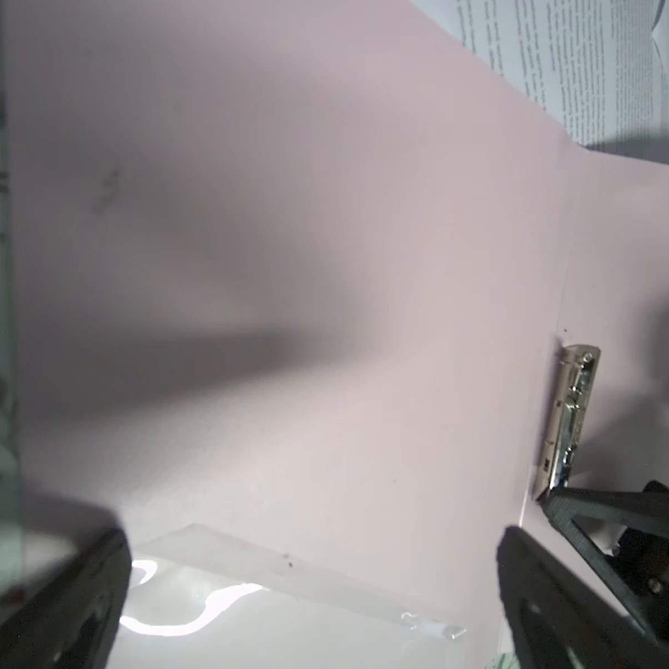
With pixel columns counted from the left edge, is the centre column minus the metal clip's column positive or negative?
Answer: negative
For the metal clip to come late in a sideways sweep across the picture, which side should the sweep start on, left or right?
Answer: left
